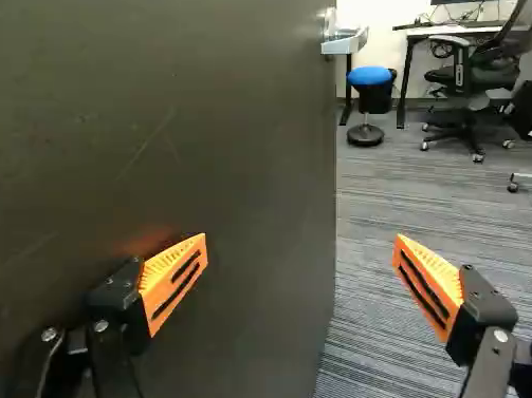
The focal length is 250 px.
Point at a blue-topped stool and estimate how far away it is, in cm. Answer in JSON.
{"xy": [372, 82], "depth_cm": 183.2}
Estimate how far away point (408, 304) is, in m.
1.029
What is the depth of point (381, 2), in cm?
236.6
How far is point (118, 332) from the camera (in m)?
0.103
